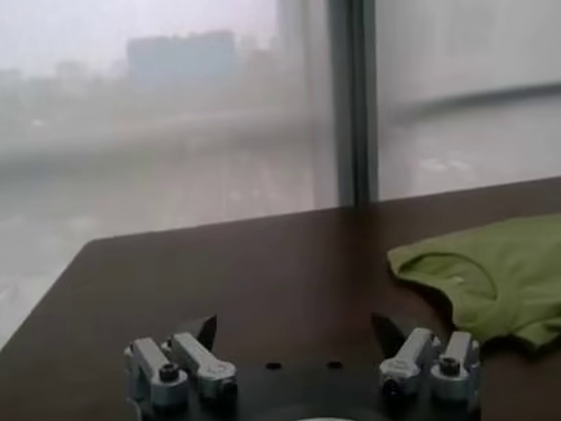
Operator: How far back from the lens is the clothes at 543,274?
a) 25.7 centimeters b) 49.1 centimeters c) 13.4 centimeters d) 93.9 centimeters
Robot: b
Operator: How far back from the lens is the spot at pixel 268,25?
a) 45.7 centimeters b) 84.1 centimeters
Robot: b
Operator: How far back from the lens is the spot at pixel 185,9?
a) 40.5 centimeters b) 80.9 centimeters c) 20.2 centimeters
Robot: b
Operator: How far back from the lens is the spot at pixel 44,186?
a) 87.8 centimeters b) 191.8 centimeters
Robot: a
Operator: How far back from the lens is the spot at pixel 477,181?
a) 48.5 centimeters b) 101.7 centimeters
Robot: b
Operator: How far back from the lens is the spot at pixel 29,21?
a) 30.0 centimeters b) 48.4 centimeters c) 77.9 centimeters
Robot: c
